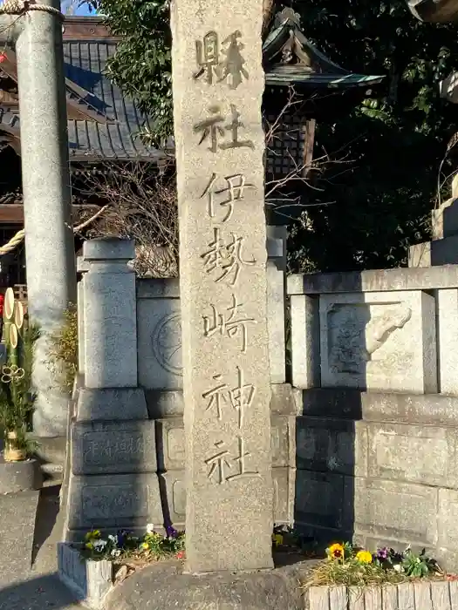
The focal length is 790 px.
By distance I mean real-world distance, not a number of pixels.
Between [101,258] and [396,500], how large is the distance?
278cm

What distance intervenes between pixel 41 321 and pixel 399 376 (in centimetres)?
455

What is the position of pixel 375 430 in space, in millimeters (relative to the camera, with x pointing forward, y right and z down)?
(5598, 1034, 883)

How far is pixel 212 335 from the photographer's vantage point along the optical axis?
4.86 m

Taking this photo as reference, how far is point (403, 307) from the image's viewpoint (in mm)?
5609

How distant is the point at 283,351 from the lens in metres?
6.41

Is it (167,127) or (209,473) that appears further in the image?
(167,127)

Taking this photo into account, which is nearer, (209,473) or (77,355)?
(209,473)

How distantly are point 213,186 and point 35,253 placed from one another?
4.53 m

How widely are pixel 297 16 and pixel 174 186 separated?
3.34 metres

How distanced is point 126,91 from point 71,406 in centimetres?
930

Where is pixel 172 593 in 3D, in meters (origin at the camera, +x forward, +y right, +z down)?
(4.66, -0.33, 1.70)

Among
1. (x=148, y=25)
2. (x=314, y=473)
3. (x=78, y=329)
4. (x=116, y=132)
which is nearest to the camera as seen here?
(x=314, y=473)

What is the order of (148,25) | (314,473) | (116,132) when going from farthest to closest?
(116,132) > (148,25) > (314,473)

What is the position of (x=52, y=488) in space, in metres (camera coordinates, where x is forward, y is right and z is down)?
(7.96, -1.77, 1.84)

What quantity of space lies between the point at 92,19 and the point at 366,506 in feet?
60.7

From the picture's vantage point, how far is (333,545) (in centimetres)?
525

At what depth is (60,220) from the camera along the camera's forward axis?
29.2 ft

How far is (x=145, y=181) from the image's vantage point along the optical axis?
1449 centimetres

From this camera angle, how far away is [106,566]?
5.25m

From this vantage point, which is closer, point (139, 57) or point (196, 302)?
point (196, 302)

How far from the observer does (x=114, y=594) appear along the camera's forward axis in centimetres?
502

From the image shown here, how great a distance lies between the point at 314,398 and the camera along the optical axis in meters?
6.14
